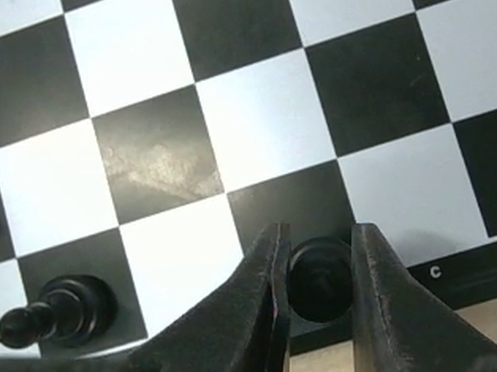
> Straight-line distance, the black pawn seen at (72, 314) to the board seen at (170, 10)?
~8.6 cm.
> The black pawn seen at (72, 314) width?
~1.6 cm.
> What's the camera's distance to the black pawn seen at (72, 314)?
~17.9 cm.
